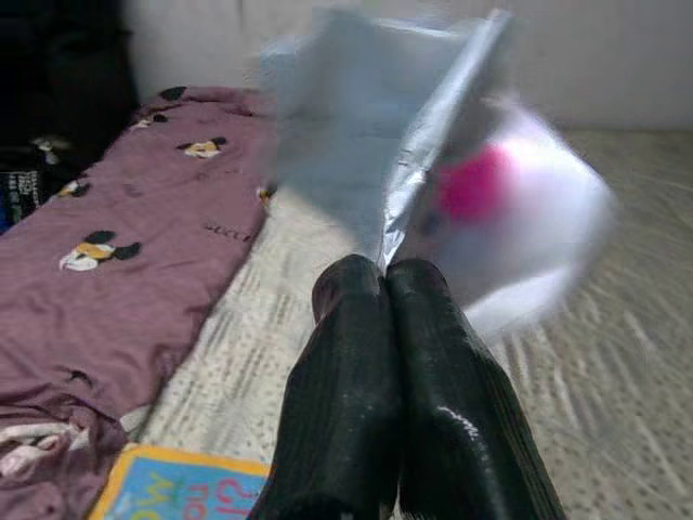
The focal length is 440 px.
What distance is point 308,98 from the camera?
0.416 ft

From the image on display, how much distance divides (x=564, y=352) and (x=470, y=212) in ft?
1.893

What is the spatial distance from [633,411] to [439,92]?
22.80 inches

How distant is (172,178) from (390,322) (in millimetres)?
1029

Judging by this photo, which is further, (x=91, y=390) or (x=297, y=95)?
(x=91, y=390)

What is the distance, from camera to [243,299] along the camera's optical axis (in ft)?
2.331

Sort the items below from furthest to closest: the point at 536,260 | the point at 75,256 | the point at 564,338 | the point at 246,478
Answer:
the point at 75,256 → the point at 564,338 → the point at 246,478 → the point at 536,260

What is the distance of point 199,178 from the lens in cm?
100.3

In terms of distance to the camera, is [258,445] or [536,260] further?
[258,445]

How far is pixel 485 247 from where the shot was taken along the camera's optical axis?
125mm

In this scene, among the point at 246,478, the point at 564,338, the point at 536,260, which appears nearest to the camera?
the point at 536,260

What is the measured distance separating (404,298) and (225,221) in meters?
0.813

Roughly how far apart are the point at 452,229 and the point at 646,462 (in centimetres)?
52.0

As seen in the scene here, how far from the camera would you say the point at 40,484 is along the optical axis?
0.417 metres

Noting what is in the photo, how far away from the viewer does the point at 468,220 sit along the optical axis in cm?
12.7

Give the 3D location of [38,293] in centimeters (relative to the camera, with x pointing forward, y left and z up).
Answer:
(68.3, 47.3, -5.4)

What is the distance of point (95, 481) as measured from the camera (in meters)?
0.439

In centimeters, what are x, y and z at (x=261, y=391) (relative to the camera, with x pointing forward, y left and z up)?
(56.5, 10.6, -17.1)

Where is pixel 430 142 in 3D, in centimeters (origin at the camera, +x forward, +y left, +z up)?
(11.0, -2.1, 2.9)

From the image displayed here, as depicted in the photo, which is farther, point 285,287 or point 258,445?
point 285,287

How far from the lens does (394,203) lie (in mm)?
108

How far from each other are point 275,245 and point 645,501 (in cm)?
63.9

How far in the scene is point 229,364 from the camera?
601 millimetres
